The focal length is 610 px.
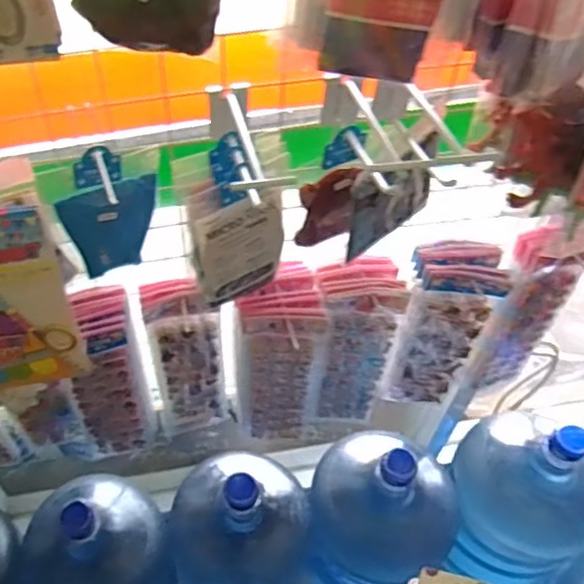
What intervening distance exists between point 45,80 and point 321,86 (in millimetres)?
263

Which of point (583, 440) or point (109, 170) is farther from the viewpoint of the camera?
point (583, 440)

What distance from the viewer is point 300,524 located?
1115mm

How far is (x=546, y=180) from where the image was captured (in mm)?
628

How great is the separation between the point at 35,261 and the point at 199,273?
17.2 centimetres

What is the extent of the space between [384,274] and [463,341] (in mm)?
176

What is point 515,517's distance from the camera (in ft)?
4.039

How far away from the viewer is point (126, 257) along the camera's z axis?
669mm

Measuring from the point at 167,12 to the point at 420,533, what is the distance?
1084 mm

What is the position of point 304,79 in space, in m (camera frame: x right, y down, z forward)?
(0.009, -0.205, 0.585)

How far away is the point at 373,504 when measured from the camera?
1.168 meters

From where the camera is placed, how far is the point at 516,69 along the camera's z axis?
1.420 ft

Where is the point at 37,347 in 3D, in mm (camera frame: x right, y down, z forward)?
(-274, 59, 614)

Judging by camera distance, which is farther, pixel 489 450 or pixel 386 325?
pixel 489 450

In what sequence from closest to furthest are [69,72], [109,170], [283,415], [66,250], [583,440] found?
[69,72] → [109,170] → [66,250] → [283,415] → [583,440]

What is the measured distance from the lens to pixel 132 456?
1486 millimetres

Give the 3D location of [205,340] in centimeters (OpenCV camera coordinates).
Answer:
(-12.2, 6.5, 81.8)

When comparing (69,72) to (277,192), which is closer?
(69,72)

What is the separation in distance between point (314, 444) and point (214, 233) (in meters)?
1.102

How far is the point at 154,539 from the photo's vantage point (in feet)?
3.587

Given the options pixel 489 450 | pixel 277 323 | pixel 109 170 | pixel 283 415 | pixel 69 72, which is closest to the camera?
pixel 69 72

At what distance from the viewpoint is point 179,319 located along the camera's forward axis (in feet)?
2.574

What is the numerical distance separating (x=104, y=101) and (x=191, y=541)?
0.868 m
